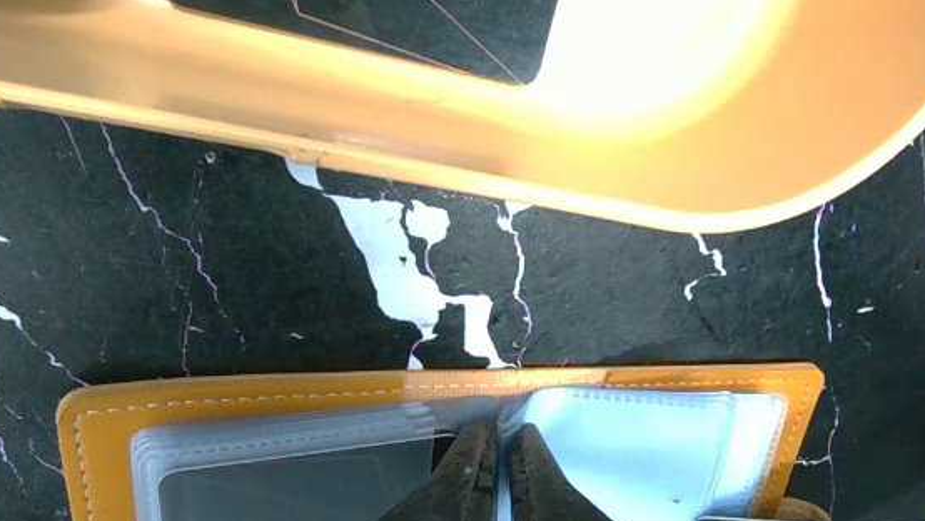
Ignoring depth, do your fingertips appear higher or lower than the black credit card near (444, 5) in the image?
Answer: lower
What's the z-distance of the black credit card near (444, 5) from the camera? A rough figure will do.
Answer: 0.10 m
